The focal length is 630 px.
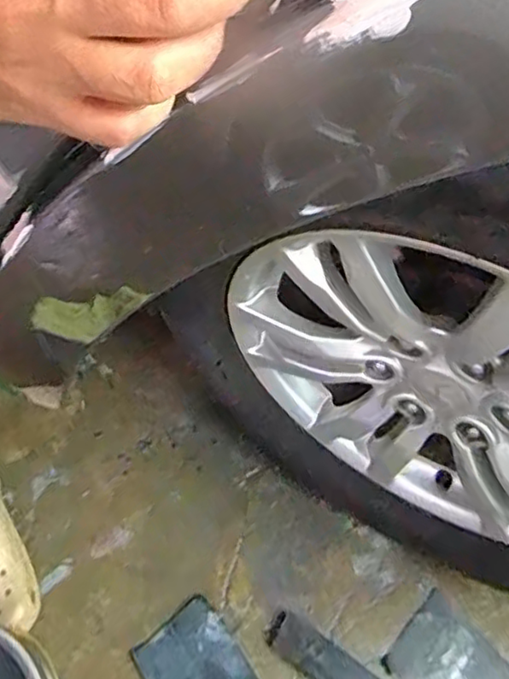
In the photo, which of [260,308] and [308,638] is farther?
[308,638]

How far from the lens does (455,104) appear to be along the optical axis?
0.731 meters

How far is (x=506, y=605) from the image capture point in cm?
98.1

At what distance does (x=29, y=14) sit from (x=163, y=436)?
915 millimetres

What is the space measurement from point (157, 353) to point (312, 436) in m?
0.329

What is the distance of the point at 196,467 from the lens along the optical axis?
3.403 feet

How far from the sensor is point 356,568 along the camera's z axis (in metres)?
0.991

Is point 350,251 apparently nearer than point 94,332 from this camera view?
Yes

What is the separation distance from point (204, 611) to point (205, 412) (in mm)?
265

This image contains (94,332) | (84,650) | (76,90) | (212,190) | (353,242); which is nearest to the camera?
(76,90)

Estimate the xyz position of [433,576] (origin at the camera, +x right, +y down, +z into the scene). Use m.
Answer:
(0.248, 0.312, 0.991)

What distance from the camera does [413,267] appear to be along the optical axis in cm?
69.6

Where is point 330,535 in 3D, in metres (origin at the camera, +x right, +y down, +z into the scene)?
(0.107, 0.263, 1.006)

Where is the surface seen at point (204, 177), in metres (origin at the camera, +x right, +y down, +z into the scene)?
(-0.058, -0.188, 0.702)

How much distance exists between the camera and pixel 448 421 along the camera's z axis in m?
0.737

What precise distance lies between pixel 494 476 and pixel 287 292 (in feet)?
1.001

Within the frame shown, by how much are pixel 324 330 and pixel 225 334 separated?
0.131 m

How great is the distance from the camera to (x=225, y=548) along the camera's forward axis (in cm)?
99.5

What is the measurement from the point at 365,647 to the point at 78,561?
0.402 m

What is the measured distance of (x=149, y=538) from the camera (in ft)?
3.272

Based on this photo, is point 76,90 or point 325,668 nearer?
point 76,90

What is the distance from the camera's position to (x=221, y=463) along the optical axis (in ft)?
3.414

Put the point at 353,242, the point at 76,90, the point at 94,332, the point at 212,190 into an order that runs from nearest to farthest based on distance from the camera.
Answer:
the point at 76,90 < the point at 353,242 < the point at 94,332 < the point at 212,190
